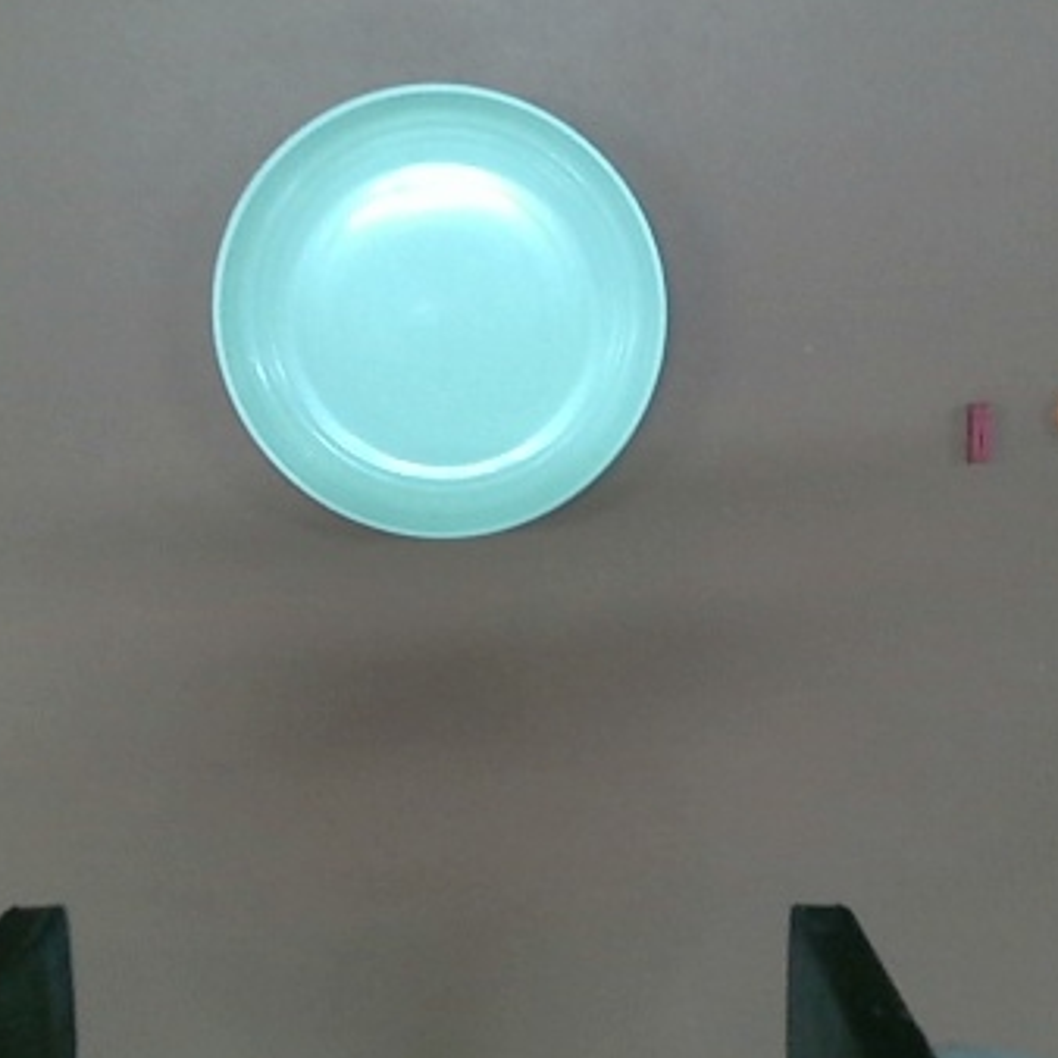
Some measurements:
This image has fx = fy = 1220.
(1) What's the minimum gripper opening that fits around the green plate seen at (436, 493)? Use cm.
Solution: I'd put it at 19.8 cm.
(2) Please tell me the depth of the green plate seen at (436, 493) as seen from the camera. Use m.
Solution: Somewhere near 0.555 m.
